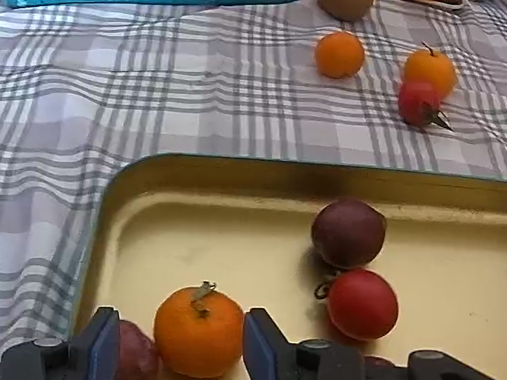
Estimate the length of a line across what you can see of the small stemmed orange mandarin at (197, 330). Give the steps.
Actual size ≈ 4.3 cm
Opposite edges: (195, 379), (200, 285)
Apparent size = √((200 − 195)² + (379 − 285)²) = 94 px
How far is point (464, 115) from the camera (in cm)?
36.7
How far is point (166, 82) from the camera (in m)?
0.387
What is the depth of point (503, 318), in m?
0.250
